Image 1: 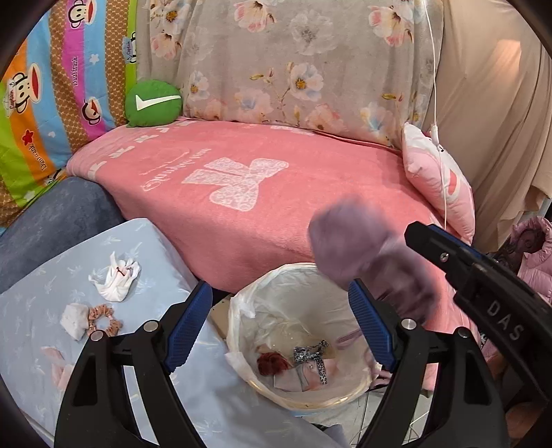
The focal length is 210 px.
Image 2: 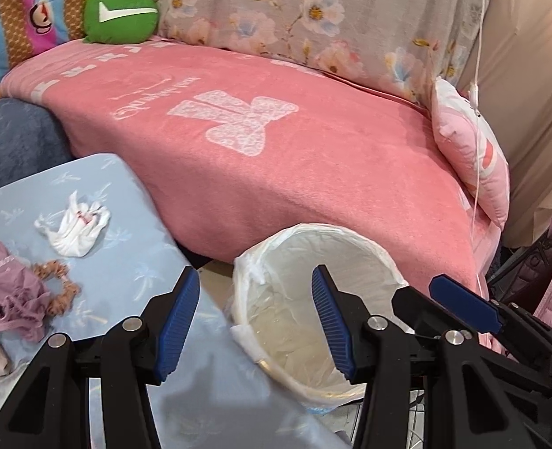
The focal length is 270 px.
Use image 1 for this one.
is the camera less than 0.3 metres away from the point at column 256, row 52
No
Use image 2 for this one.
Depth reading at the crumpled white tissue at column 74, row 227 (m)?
It's 0.290 metres away.
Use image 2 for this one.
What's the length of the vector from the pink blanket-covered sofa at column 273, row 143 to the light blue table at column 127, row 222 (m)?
They're about 0.290 metres apart.
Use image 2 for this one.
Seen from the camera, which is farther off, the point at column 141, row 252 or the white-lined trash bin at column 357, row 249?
The farther one is the white-lined trash bin at column 357, row 249.
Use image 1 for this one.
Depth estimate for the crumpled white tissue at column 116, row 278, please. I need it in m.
The camera is 0.290 metres from the crumpled white tissue at column 116, row 278.
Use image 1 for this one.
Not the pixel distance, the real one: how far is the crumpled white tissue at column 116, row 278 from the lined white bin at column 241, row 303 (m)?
My estimate is 0.242 metres.
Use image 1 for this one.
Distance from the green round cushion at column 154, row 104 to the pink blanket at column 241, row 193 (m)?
Somewhere around 0.937 metres.
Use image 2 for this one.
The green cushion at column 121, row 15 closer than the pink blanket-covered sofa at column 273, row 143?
No
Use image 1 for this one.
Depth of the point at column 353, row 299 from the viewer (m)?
Roughly 0.108 metres.
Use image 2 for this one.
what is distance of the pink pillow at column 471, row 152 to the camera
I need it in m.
Estimated at 0.525 metres.
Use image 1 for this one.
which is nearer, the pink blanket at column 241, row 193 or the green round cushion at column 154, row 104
The pink blanket.
